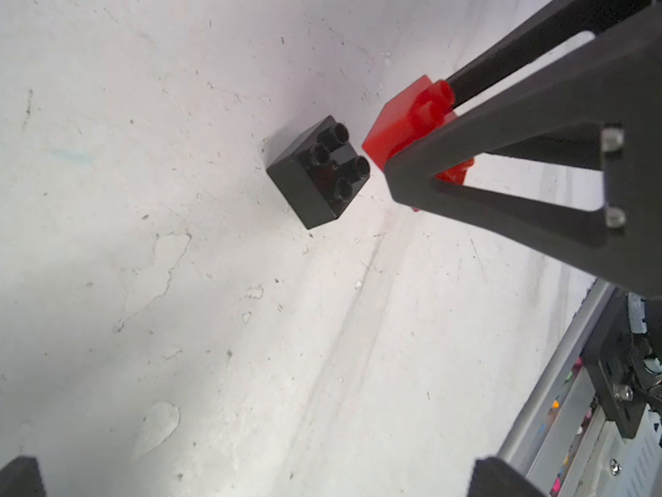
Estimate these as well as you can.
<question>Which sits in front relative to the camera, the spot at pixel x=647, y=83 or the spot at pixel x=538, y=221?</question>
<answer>spot at pixel x=647, y=83</answer>
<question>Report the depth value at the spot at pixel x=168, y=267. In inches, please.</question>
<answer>5.8</answer>
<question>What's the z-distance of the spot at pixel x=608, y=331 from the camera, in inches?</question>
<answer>14.1</answer>
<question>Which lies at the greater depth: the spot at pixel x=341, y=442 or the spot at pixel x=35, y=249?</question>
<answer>spot at pixel x=341, y=442</answer>
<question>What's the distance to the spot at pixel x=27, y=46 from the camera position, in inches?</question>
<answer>5.0</answer>
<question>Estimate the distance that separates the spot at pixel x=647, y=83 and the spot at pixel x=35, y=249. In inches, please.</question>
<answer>6.2</answer>
